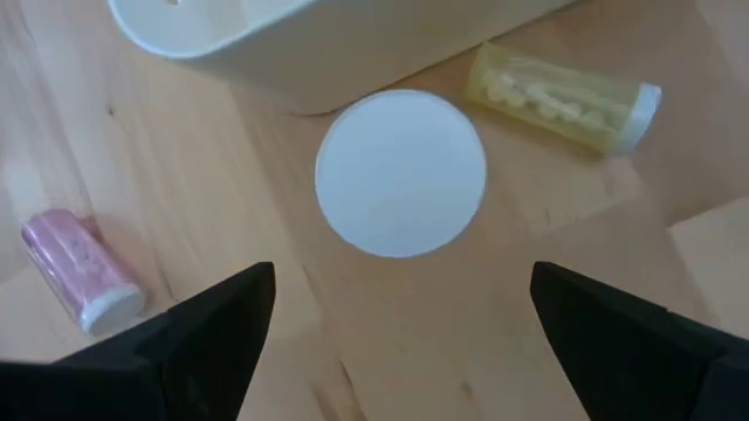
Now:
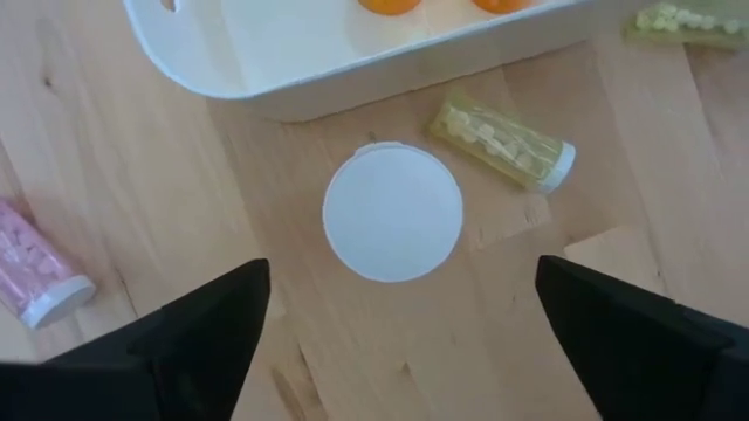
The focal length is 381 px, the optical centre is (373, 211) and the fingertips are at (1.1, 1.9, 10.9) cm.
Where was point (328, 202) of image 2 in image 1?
[319, 171]
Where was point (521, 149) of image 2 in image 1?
[587, 102]
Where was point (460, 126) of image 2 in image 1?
[503, 90]
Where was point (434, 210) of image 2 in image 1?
[447, 164]
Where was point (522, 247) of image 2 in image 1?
[606, 228]
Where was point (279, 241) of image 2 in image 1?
[312, 241]
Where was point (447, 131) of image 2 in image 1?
[487, 97]
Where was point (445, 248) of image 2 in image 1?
[466, 214]
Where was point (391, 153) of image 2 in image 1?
[392, 101]
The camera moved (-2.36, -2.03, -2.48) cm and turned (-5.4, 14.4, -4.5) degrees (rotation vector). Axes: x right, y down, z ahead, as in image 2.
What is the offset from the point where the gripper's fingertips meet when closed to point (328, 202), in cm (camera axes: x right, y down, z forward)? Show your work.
In image 1: (319, 171)
Lens distortion: small
Corrected for the turn = (319, 171) rotated by (5.4, -14.4, 4.5) degrees = (219, 121)
Parallax in x = 219 − 328 = -109 px
Pixels from centre = 219 − 373 = -154 px
Depth = (focal length × move right − pixels from centre × move ahead) ÷ parallax = (381 × (-2.36) − (-154) × (-2.48)) ÷ (-109) = (-899.16 − 381.92) ÷ (-109) = -1281.08 ÷ (-109) = 11.8 cm
Right of the camera = (x − centre x) × depth ÷ focal length = (328 − 373) × 11.8 ÷ 381 = -1.4 cm
Down from the camera = (y − centre y) × depth ÷ focal length = (202 − 211) × 11.8 ÷ 381 = -0.3 cm
Offset = (right, down, depth) − fingertips = (-1.4, -0.3, 11.8) − (1.1, 1.9, 10.9) = (-2.5, -2.2, 0.9) cm
Would the fingertips close on that exact spot? maybe
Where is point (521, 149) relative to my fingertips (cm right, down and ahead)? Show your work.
In image 1: (587, 102)
Lens distortion: small
Corrected for the turn = (587, 102) rotated by (5.4, -14.4, 4.5) degrees = (487, 88)
Parallax in y = 88 − 149 = -61 px
Pixels from centre = 88 − 211 = -123 px
Depth = (focal length × move down − pixels from centre × move ahead) ÷ parallax = (381 × (-2.03) − (-123) × (-2.48)) ÷ (-61) = (-773.43 − 305.04) ÷ (-61) = -1078.47 ÷ (-61) = 17.7 cm
Right of the camera = (x − centre x) × depth ÷ focal length = (521 − 373) × 17.7 ÷ 381 = 6.9 cm
Down from the camera = (y − centre y) × depth ÷ focal length = (149 − 211) × 17.7 ÷ 381 = -2.9 cm
Offset = (right, down, depth) − fingertips = (6.9, -2.9, 17.7) − (1.1, 1.9, 10.9) = (5.8, -4.8, 6.8) cm
Would the fingertips close on that exact spot? no
